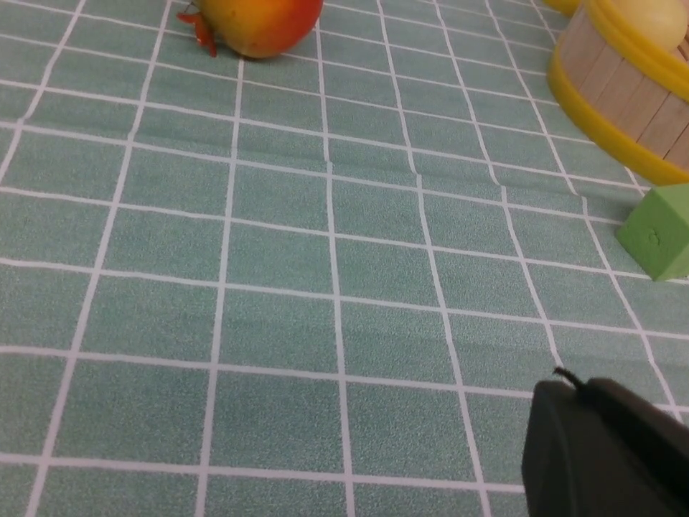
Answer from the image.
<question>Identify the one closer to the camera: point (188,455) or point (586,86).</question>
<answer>point (188,455)</answer>
